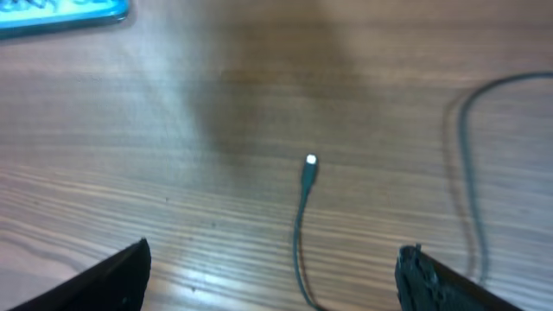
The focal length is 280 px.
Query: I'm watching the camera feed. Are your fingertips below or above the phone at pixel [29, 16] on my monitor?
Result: below
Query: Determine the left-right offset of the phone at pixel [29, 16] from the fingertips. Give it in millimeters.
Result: 307 to the left
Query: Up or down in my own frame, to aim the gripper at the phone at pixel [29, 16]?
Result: up
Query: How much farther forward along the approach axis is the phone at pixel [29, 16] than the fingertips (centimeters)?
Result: 31.3
